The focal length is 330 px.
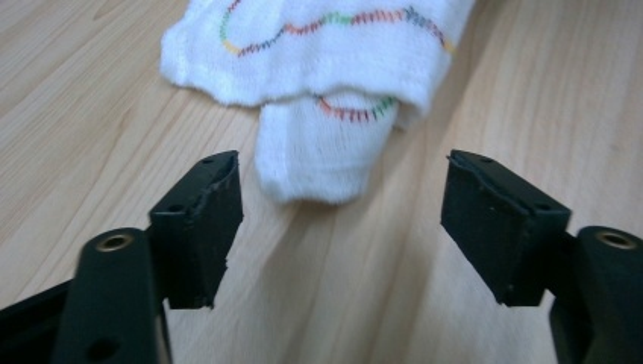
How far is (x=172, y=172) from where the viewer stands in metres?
0.136

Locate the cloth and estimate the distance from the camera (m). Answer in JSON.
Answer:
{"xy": [323, 147], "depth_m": 0.113}

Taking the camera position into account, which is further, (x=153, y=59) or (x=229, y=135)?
(x=153, y=59)

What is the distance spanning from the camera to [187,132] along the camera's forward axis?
0.144 metres

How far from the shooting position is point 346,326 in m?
0.108

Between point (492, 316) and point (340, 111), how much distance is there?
84 millimetres

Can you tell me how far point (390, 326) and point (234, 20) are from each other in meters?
0.148

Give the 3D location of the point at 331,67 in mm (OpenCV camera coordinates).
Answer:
(4, -41, 117)

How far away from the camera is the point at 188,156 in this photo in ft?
0.455

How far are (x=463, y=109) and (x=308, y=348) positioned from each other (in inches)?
4.45

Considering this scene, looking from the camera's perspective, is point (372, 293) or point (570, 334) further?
point (372, 293)

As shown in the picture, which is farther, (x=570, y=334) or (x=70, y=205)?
(x=70, y=205)

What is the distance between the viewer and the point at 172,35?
0.161 meters

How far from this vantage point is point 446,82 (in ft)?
0.487

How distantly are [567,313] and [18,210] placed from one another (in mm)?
184

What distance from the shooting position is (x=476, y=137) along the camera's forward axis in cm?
13.6

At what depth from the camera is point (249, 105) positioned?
5.77 inches

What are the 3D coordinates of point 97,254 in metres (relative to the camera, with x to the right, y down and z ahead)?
(-0.045, 0.015, 0.066)
